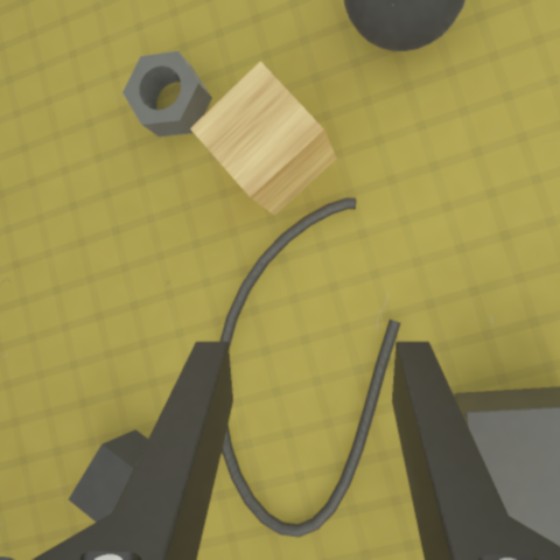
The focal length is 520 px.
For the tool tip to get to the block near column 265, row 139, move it 0.02 m to the left, 0.02 m up and 0.16 m forward.
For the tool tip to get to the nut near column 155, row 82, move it 0.09 m to the left, 0.04 m up and 0.22 m forward.
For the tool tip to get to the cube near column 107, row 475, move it 0.10 m to the left, 0.14 m down and 0.10 m forward.
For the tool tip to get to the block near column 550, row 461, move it 0.09 m to the right, 0.09 m down and 0.07 m forward.
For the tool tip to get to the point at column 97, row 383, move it 0.12 m to the left, 0.12 m down and 0.16 m forward.
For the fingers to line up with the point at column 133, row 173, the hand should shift 0.11 m to the left.
